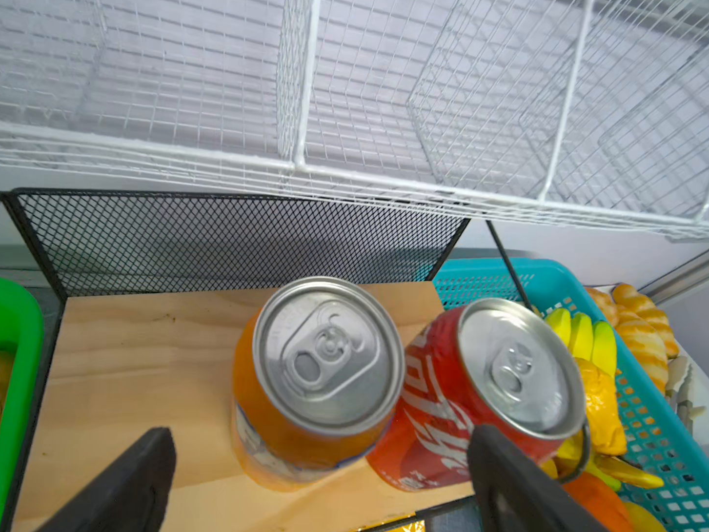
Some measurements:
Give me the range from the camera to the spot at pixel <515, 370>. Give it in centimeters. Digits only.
13.8
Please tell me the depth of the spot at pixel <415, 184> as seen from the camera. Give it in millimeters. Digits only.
141
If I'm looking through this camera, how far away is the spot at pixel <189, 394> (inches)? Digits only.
7.6
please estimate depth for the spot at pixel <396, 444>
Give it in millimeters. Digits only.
169
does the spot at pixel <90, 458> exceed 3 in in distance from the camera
yes
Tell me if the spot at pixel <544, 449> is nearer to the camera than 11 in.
yes
